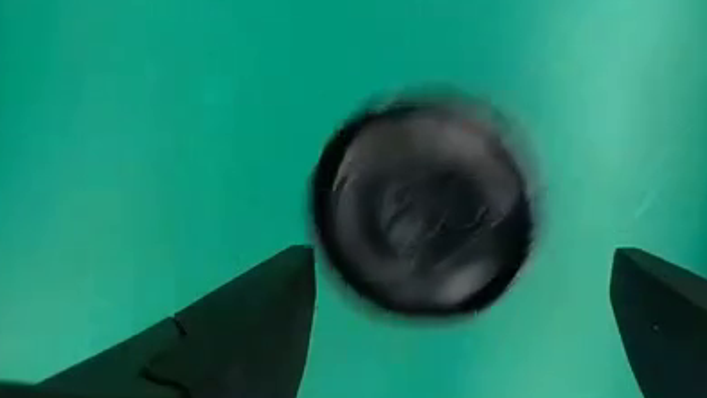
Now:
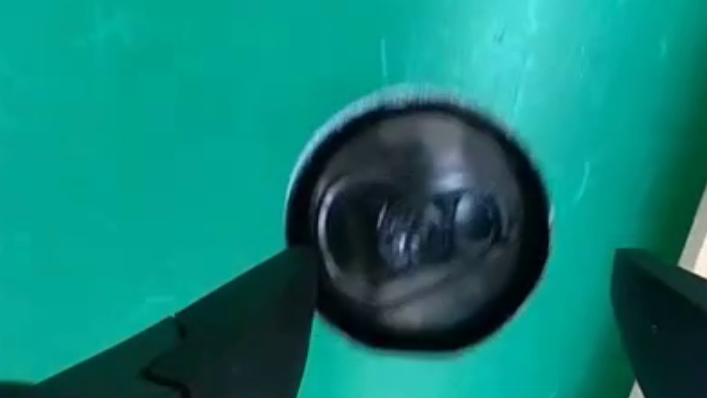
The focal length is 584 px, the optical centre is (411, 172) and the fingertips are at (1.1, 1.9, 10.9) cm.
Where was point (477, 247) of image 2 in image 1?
[470, 229]
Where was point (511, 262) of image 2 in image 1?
[504, 241]
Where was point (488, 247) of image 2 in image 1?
[480, 229]
